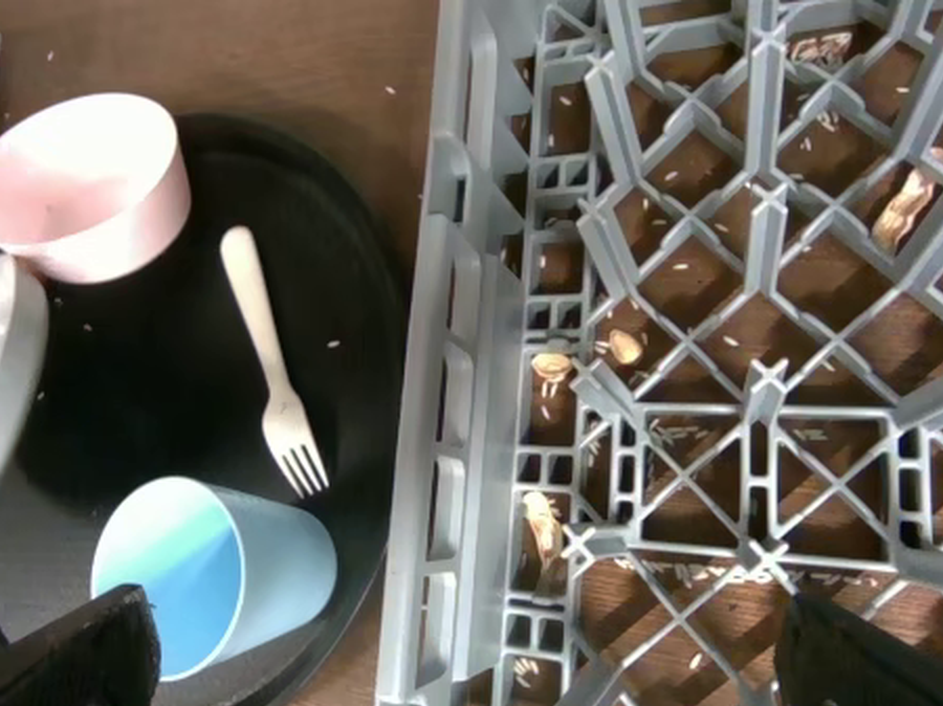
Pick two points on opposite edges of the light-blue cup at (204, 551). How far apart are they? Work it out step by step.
Physical size ≈ 7.3 cm
Endpoints: (172, 479), (247, 647)
Size in pixels = √((247 − 172)² + (647 − 479)²) = 184 px
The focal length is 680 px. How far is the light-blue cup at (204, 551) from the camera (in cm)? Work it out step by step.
Depth = focal length × physical size ÷ size in pixels = 680 × 7.3 ÷ 184 = 27.0 cm
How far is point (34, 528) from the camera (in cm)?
41.0
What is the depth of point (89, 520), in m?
0.396
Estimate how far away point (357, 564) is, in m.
0.326
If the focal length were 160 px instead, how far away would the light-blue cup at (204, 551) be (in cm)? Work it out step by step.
Depth = focal length × physical size ÷ size in pixels = 160 × 7.3 ÷ 184 = 6.3 cm
